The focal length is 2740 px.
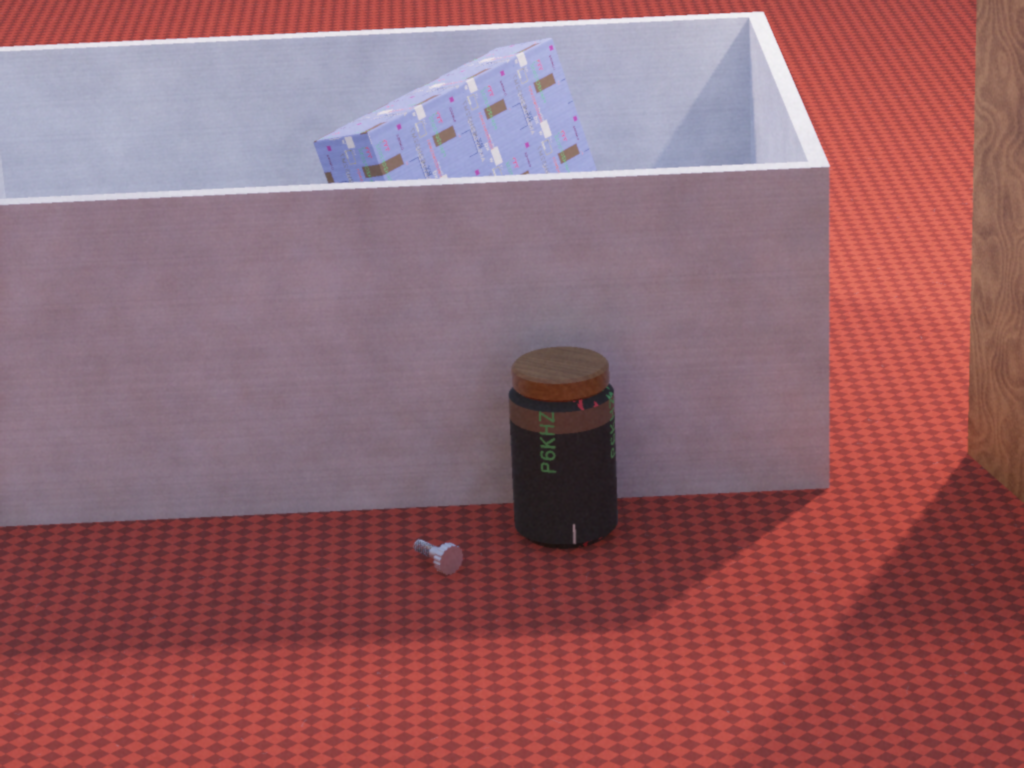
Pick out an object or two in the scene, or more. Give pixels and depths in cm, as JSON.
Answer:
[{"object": "bolt", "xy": [441, 555], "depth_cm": 168.5}]

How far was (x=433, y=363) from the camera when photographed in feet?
5.76

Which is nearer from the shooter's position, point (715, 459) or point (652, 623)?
point (652, 623)

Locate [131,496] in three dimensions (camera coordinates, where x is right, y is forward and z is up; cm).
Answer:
(-24.8, 178.6, -7.3)

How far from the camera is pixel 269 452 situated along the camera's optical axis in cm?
177.6

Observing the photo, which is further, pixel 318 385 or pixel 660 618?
pixel 318 385

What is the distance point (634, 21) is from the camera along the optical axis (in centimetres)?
207.4

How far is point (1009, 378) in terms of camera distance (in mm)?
1753

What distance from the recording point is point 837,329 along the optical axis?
2065mm

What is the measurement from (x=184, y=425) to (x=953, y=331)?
0.61 meters

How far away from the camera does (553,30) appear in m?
2.07

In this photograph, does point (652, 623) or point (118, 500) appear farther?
point (118, 500)

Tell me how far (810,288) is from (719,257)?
0.06 m

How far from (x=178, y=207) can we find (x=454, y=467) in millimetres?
248

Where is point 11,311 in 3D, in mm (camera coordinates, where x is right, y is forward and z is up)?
(-318, 1737, 46)

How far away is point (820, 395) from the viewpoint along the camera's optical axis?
5.803 ft

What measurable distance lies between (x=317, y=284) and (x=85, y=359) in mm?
158

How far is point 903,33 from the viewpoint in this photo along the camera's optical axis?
9.417 feet
